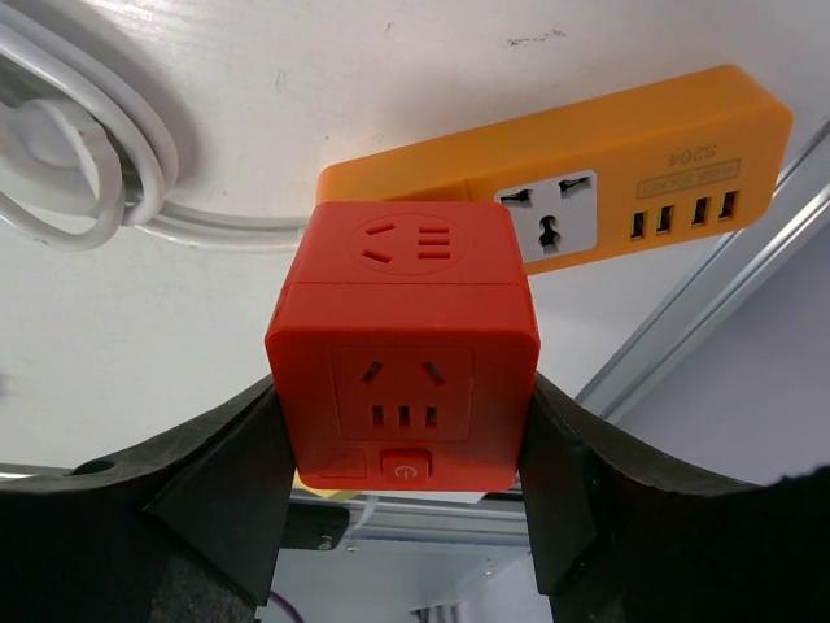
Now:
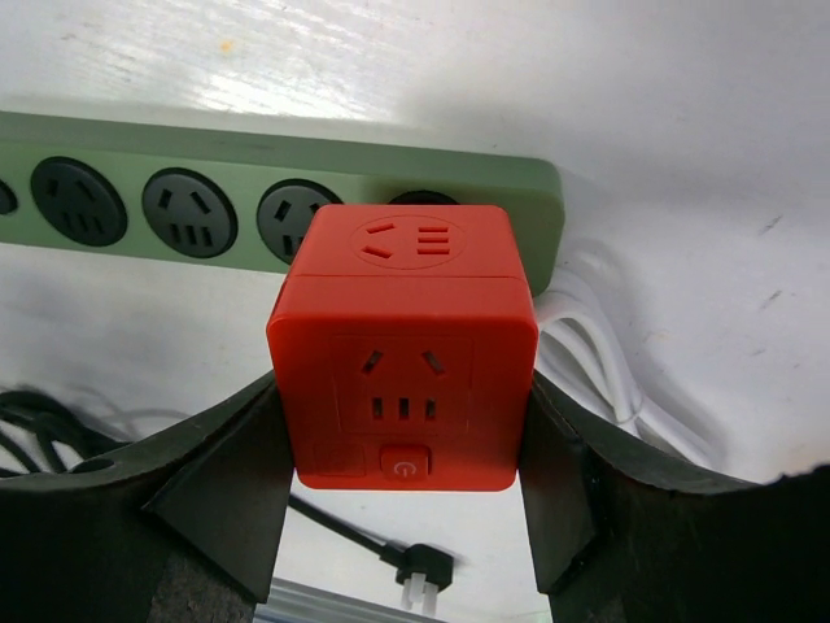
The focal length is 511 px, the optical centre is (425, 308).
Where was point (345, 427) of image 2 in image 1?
moved
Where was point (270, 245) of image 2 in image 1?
out of view
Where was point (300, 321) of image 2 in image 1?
moved
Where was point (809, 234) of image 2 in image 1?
out of view
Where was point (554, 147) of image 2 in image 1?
out of view
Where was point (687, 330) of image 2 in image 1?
out of view
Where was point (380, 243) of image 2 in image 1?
moved
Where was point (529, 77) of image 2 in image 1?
out of view
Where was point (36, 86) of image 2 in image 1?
out of view
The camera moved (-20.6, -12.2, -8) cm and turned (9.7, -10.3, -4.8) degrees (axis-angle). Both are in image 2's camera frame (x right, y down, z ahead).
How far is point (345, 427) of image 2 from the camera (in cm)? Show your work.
Match in image 1: it moved, so can't triangulate
Depth ~ 12.3 cm
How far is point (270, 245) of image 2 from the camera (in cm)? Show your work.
Match in image 1: out of view, so can't triangulate
Depth ~ 19.2 cm
